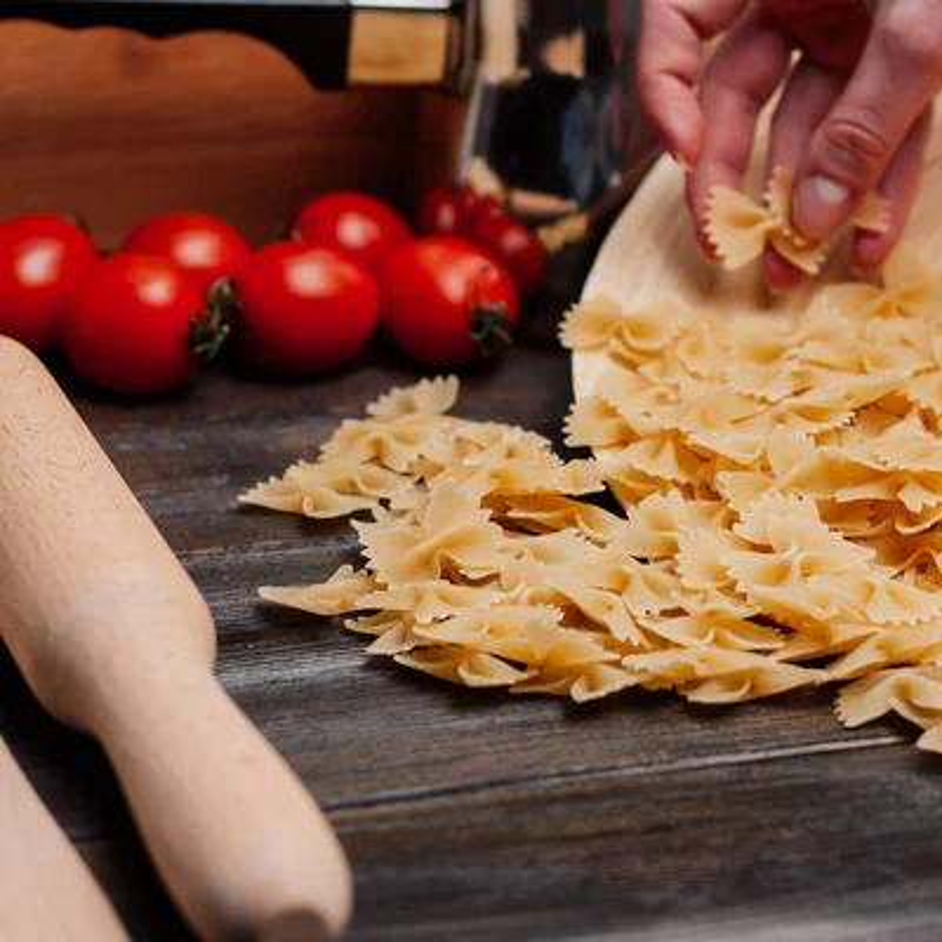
**Planning a pinch grasp: is the red tomato at column 137, row 326 narrower than the 0.02 metres finger gap? (yes/no)**
No

**Measure the cherry tomato at column 302, row 309 to the red tomato at column 137, row 326, straight line. No need to be exact. Reply in plain English.**
Around 0.04 metres, point to point.

**Determine the physical width of the cherry tomato at column 302, row 309. No need to be exact. Reply in plain English.**
My estimate is 0.04 metres.

**In the real world, how long is the farfalle pasta at column 775, row 224? No need to be exact. Reply in plain English.**
Looks like 0.04 metres.

